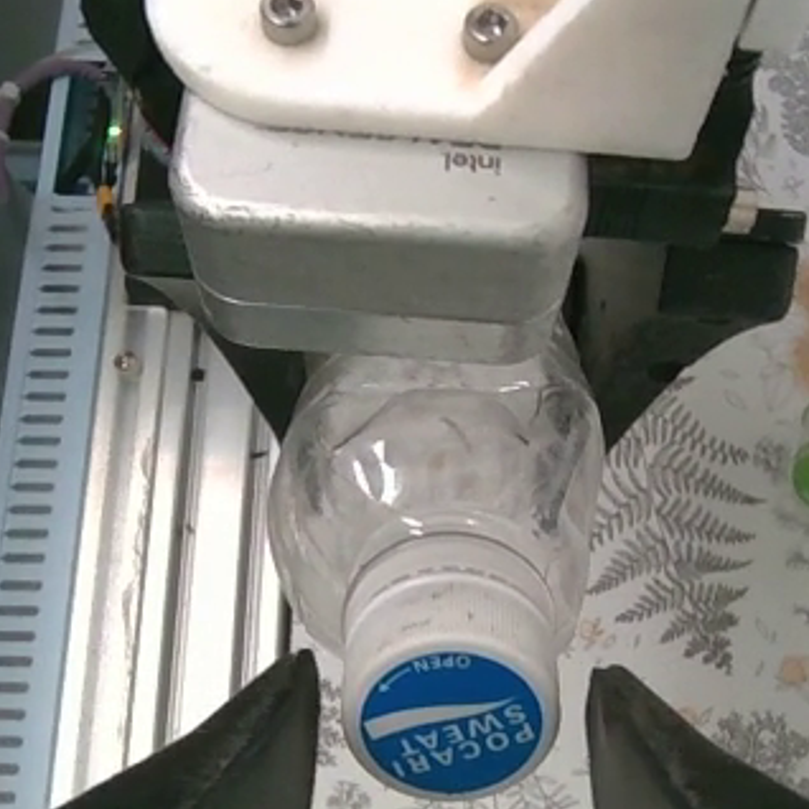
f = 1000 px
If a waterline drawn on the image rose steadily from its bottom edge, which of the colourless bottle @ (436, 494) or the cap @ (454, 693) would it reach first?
The cap.
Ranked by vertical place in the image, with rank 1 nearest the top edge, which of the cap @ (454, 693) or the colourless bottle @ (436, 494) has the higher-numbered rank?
The cap.
